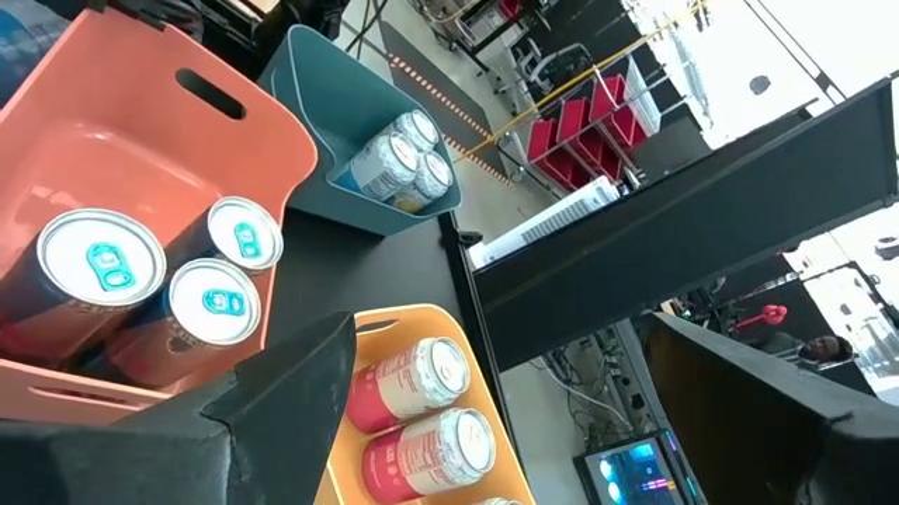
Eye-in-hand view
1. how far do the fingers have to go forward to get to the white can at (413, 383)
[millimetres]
245
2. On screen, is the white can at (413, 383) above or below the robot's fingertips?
Below.
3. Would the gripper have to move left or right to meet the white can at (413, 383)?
left
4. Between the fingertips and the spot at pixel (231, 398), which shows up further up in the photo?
The fingertips.
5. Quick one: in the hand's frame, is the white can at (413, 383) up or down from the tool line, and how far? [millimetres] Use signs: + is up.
-195
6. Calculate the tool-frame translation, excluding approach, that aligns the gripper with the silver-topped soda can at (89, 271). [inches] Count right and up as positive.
-7.0, -1.0
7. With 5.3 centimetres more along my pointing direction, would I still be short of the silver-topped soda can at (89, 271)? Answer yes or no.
Yes.
